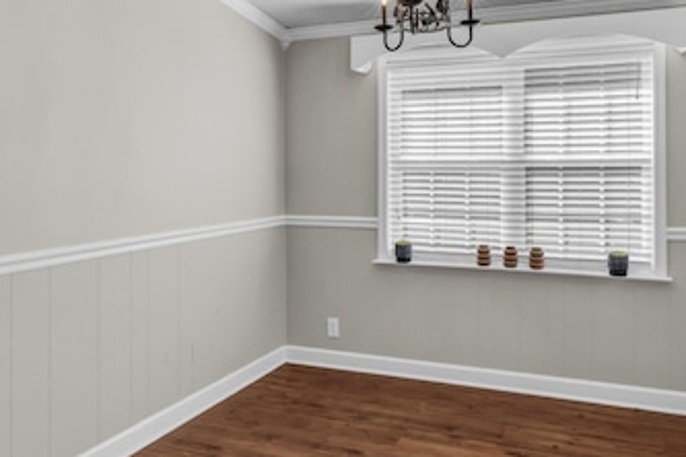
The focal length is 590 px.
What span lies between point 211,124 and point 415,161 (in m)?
1.36

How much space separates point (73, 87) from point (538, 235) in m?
2.71

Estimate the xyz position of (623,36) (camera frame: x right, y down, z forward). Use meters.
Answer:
(1.66, -1.14, 3.25)

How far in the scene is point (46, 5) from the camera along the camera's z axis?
246 centimetres

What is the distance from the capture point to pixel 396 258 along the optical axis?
159 inches

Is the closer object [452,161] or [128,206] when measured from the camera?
[128,206]

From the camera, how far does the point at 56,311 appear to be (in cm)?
265

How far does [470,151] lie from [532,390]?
5.15 feet

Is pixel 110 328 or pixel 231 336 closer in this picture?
pixel 110 328

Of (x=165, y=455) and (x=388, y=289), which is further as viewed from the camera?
(x=388, y=289)

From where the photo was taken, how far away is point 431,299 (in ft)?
13.0

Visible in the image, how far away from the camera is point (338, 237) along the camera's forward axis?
4.24 m

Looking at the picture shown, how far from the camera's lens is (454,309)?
3.90 meters

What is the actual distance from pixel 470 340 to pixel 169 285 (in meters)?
1.88

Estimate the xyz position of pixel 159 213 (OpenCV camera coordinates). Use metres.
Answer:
(-0.92, -0.09, 3.18)

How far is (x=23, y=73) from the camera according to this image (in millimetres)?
2396

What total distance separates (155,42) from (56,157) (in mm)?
843

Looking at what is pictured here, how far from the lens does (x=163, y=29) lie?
3.11 meters

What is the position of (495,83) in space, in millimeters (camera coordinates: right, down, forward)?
(1010, -960, 3728)

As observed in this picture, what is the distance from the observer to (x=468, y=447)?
3.01 meters

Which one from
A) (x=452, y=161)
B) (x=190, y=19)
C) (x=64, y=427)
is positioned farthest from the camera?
(x=452, y=161)

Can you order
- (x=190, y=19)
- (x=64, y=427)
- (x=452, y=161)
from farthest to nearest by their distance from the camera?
(x=452, y=161) → (x=190, y=19) → (x=64, y=427)

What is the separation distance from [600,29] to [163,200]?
2653 mm
